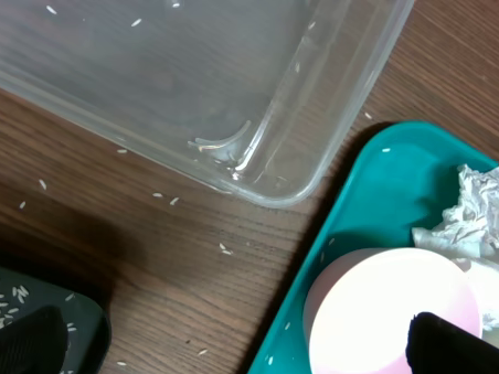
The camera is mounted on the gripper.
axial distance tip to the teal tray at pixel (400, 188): 6.7 inches
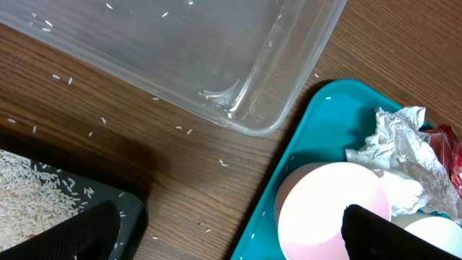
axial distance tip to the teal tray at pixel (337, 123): 6.7 inches
